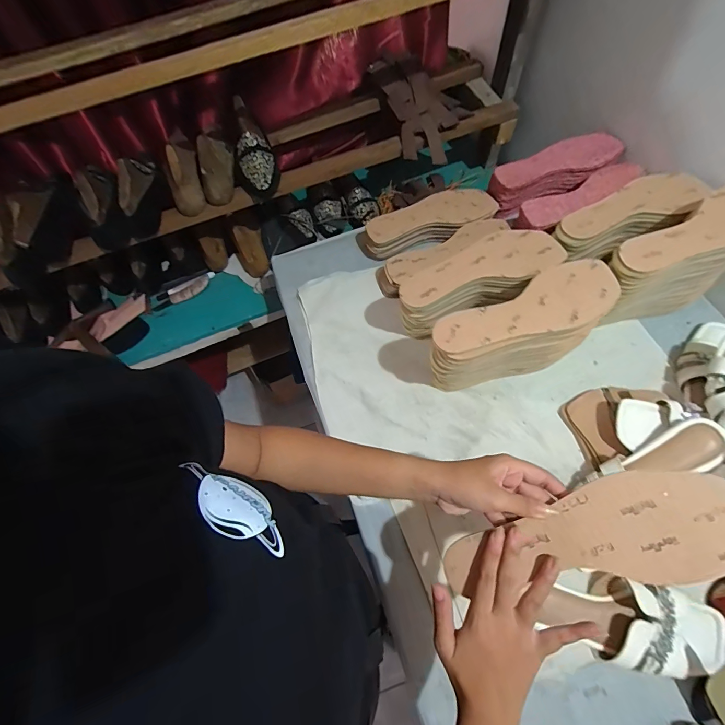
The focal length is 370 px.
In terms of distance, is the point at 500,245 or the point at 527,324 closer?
the point at 527,324

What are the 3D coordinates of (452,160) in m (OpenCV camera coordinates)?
(0.260, -0.584, 1.062)

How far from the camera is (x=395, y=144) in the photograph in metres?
0.78

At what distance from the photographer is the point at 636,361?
593 millimetres

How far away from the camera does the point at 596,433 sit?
0.54 meters

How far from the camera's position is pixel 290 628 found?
0.845ft

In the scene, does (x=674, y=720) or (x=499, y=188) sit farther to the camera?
(x=499, y=188)

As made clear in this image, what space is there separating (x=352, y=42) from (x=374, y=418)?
807 millimetres

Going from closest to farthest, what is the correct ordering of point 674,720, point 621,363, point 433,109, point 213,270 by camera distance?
1. point 674,720
2. point 621,363
3. point 433,109
4. point 213,270

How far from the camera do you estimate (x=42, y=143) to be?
0.76 meters

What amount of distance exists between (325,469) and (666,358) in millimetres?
585

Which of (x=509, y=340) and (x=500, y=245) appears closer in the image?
(x=509, y=340)

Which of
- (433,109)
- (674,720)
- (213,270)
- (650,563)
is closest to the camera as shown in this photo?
(650,563)

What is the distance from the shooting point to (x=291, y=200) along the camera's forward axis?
0.91 m

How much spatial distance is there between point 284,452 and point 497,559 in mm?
216

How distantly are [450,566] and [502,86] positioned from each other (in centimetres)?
98.8

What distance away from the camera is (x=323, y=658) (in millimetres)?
251

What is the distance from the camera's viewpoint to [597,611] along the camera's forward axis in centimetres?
45.5

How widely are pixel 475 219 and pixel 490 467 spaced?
1.656 feet

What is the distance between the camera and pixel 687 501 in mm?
296

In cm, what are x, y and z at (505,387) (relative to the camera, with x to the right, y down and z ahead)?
(23.2, 4.0, 59.5)

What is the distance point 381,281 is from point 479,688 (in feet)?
1.86

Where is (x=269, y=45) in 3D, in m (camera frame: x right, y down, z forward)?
(-0.132, -0.450, 0.523)
